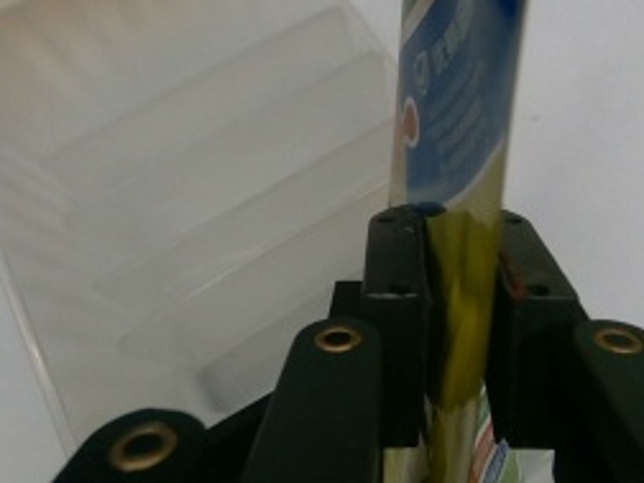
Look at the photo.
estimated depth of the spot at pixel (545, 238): 232 mm.
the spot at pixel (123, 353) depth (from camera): 186 mm.
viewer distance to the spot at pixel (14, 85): 207 mm.
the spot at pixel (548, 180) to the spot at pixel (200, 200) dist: 150 mm.
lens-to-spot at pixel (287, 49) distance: 216 mm.
